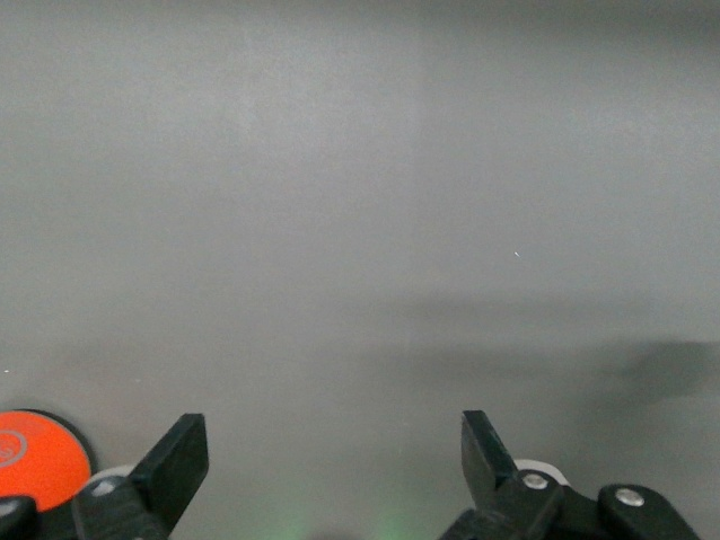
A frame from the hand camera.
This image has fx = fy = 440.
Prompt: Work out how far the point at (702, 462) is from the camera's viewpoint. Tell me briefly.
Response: Looking through the camera, the point at (702, 462) is about 24.4in away.

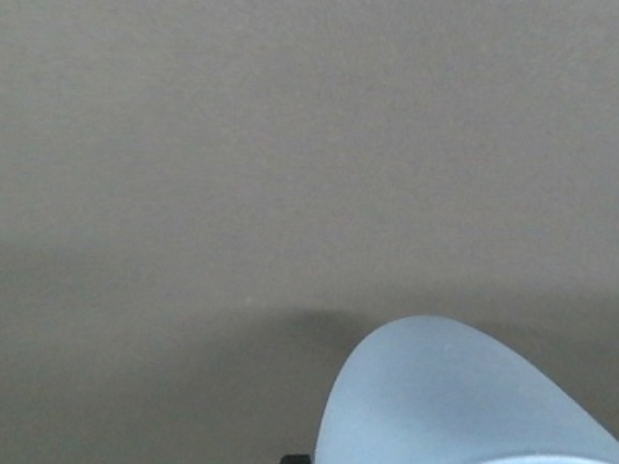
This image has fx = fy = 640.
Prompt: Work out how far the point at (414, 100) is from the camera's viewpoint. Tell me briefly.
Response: Looking through the camera, the point at (414, 100) is about 9.2in away.

